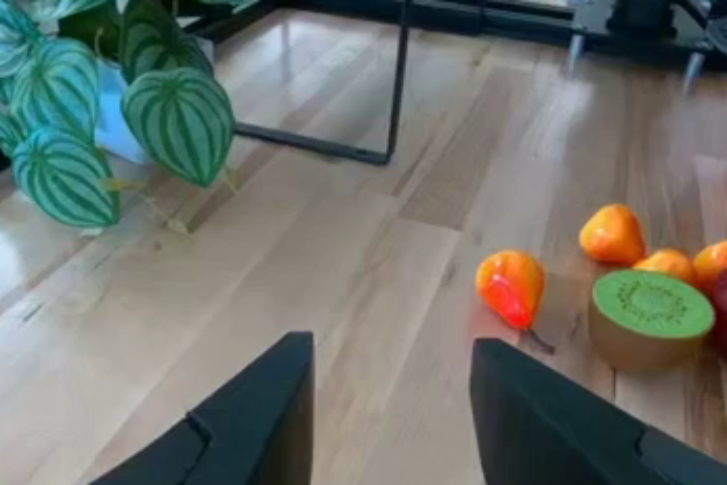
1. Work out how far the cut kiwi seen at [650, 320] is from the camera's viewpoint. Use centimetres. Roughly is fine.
about 28 centimetres
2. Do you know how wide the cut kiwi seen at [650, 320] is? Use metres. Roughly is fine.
about 0.05 metres
